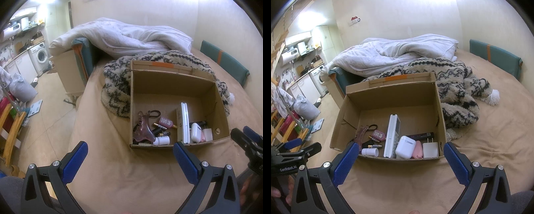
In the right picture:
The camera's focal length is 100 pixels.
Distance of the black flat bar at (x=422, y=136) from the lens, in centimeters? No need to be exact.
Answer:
Approx. 27 centimeters.
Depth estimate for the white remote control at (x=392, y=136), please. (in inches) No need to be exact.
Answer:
Approx. 10 inches.
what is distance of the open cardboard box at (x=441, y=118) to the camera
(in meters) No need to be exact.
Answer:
Approx. 0.20 meters.
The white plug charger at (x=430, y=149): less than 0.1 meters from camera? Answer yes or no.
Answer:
No.
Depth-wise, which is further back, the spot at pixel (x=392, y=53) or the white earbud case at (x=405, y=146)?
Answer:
The spot at pixel (x=392, y=53).
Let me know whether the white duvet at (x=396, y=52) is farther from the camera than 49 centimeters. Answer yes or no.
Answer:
Yes.
